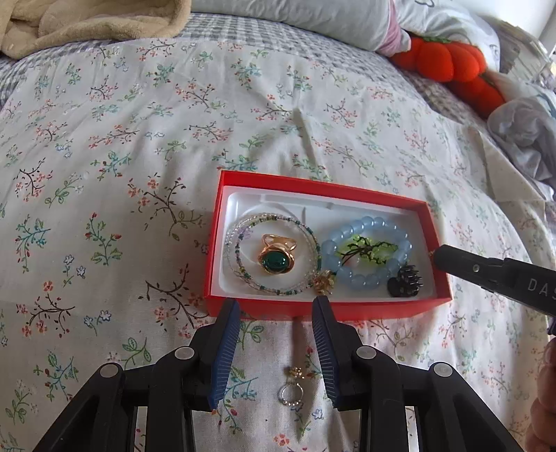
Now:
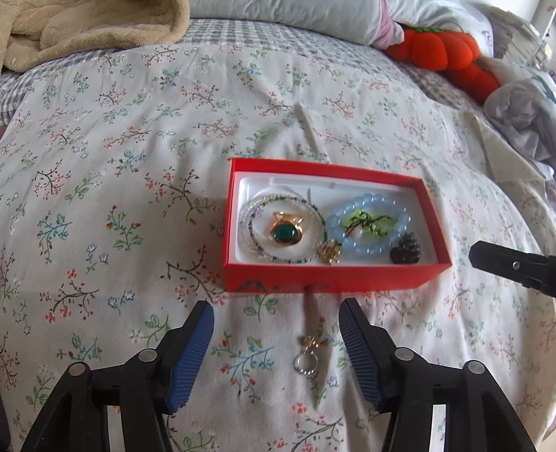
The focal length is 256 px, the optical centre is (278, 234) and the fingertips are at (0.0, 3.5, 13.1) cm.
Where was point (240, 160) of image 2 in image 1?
[230, 173]
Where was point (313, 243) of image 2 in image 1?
[305, 271]
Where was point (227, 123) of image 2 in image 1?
[220, 126]
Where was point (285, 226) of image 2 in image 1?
[275, 254]
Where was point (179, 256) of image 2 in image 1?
[159, 275]
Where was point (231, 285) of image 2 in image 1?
[214, 311]
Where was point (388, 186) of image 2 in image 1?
[389, 209]
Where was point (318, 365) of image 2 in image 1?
[304, 397]
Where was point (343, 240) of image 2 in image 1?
[338, 269]
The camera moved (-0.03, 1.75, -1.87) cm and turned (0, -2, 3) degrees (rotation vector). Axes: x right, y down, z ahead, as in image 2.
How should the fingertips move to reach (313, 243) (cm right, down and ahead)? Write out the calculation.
Match in image 1: (305, 271)
Lens distortion: small
With the camera's turn undone = (305, 271) rotated by (0, 2, -3) degrees = (316, 269)
Shift in y = 269 - 243 = 26 px
Pixels from centre = 269 - 234 = 35 px
Depth = (focal length · move down - pixels from centre · move ahead) / shift = (256 · 1.75 - 35 · (-1.87)) / 26 = (448 - (-65.45)) / 26 = 513.45 / 26 = 19.7 cm
Right of the camera = (x - centre x) · depth / focal length = (313 - 278) · 19.7 / 256 = 2.7 cm
Down from the camera = (y - centre y) · depth / focal length = (243 - 234) · 19.7 / 256 = 0.7 cm
From the fingertips = (right, down, depth) - fingertips = (2.7, 0.7, 19.7) - (0.0, 3.5, 13.1) = (2.7, -2.8, 6.6) cm
Would the fingertips close on that exact spot? no
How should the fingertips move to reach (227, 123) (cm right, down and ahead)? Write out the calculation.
Match in image 1: (220, 126)
Lens distortion: small
With the camera's turn undone = (220, 126) rotated by (0, 2, -3) degrees = (224, 130)
Shift in y = 130 - 123 = 7 px, too small to triangulate
Estimated depth ≈ 31.4 cm
Right of the camera ≈ -6.8 cm
Down from the camera ≈ -14.7 cm
From the fingertips = (right, down, depth) - fingertips = (-6.8, -14.7, 31.4) - (0.0, 3.5, 13.1) = (-6.8, -18.2, 18.3) cm
Would the fingertips close on that exact spot? no
